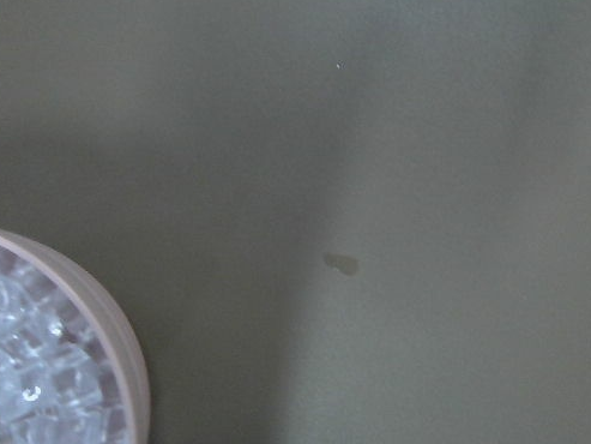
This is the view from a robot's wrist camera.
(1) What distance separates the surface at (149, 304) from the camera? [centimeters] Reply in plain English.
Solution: Seen from the camera, the surface at (149, 304) lies at a depth of 33.8 centimeters.
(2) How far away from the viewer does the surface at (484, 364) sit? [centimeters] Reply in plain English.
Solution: From the viewpoint of this photo, the surface at (484, 364) is 32.2 centimeters away.
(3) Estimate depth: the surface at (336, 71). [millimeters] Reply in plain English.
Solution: From where the picture was taken, the surface at (336, 71) is about 316 millimeters away.
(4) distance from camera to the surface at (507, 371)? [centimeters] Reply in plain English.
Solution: In this image, the depth of the surface at (507, 371) is roughly 32.2 centimeters.
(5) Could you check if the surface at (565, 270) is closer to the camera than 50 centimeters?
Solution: yep
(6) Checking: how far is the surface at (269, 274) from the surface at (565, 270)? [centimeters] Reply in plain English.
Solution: Between the surface at (269, 274) and the surface at (565, 270), the distance is 17.3 centimeters.
